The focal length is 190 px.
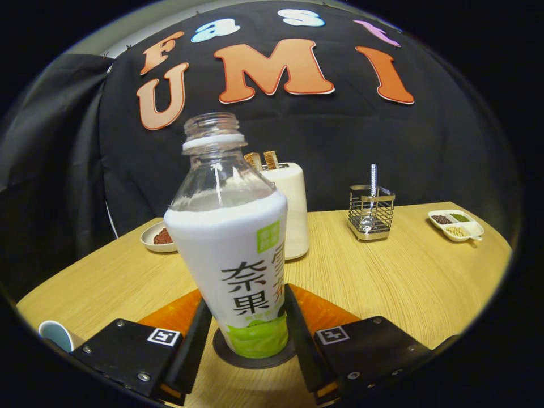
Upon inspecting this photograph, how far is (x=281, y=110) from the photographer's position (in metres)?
0.52

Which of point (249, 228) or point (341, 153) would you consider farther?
point (341, 153)

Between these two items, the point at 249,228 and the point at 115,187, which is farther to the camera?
the point at 115,187

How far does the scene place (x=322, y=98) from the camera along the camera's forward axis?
1.584 feet

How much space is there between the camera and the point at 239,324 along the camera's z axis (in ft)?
0.28

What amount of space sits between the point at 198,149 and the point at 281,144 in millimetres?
524

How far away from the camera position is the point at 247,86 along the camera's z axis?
50.4 cm

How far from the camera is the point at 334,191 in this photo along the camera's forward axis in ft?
1.88

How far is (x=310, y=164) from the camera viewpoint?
1.836 ft

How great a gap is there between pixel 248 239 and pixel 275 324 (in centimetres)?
8.0

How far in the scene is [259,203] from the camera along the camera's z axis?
70 millimetres

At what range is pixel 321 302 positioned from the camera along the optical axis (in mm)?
100

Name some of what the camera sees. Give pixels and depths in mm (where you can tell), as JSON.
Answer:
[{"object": "dark round coaster", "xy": [229, 357]}, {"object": "wire holder", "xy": [371, 215]}, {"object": "white toaster", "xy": [294, 204]}, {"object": "capless bottle", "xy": [234, 238], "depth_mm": 65}, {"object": "cup", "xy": [55, 334]}, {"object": "wooden table", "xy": [392, 277], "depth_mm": 216}]

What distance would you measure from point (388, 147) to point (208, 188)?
2.036 ft

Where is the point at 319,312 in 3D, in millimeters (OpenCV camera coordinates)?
(30, 70, 87)

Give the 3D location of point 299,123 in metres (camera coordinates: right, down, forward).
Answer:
(0.092, -0.287, 0.525)

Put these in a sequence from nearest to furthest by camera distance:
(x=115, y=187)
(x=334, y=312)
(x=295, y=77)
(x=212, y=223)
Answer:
(x=212, y=223) → (x=334, y=312) → (x=295, y=77) → (x=115, y=187)

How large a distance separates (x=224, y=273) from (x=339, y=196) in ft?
1.84
